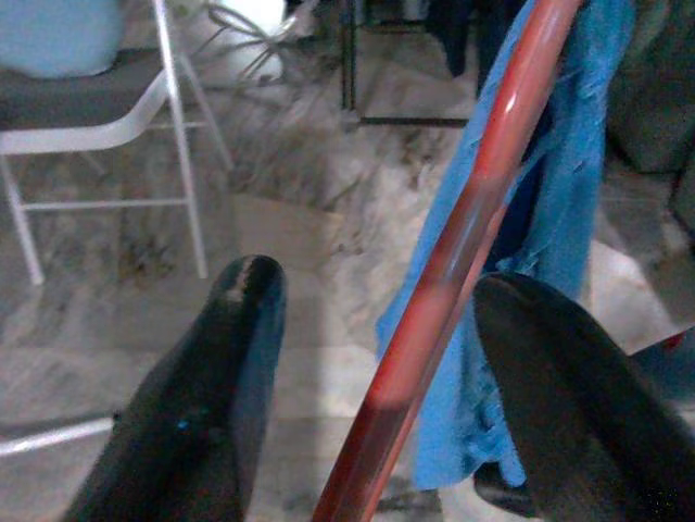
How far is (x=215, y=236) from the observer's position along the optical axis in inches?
43.27

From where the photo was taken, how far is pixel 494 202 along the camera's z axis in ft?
0.369

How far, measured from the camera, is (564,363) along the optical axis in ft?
0.223

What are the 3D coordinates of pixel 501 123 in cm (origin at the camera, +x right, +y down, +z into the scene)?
(4.0, -3.5, 11.7)

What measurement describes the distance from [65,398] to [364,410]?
0.951 meters

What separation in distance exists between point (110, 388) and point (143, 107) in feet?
1.775

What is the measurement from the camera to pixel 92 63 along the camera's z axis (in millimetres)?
871

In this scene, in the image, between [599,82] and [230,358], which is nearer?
[230,358]

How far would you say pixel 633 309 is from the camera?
0.920m

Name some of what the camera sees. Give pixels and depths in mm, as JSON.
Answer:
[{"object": "rod", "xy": [456, 262], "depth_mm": 106}]

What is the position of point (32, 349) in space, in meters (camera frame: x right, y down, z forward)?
(-0.663, 0.194, 0.911)

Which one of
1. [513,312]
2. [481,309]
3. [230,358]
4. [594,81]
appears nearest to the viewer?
[230,358]

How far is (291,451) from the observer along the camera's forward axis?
772 mm

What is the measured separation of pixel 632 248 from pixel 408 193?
0.550 m

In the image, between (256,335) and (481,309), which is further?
(481,309)

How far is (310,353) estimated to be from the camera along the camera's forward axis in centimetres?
88.5

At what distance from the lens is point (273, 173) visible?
1256mm

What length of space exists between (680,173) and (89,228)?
147.8 cm
